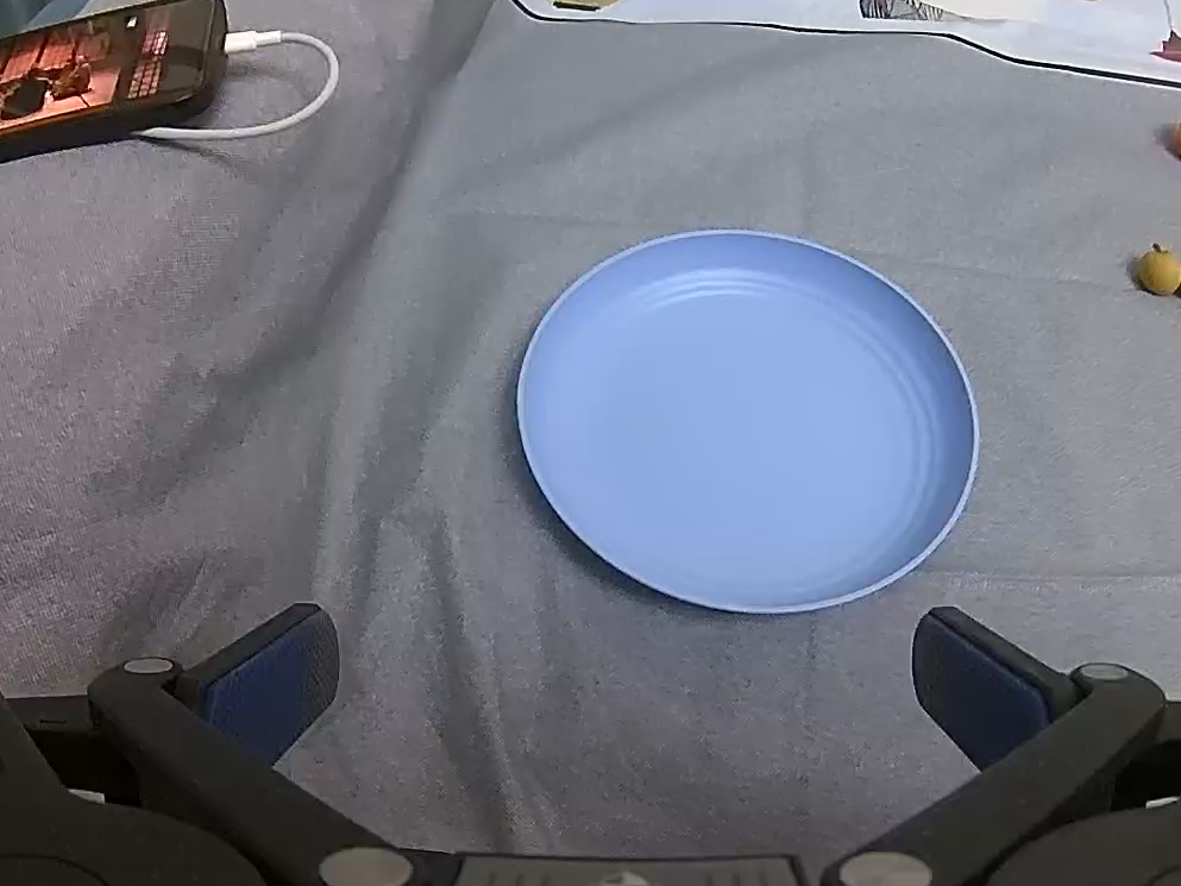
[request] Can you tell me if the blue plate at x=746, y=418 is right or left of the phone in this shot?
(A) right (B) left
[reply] A
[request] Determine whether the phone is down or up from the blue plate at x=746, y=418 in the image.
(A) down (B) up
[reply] B
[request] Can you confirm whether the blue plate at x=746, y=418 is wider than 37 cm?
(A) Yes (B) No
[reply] B
